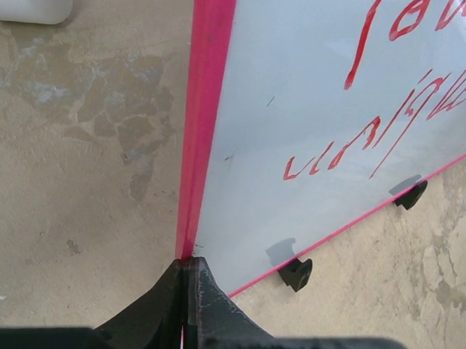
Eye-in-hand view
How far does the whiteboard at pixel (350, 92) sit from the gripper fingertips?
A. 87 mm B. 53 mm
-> A. 87 mm
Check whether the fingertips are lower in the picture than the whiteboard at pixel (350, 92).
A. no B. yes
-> B. yes
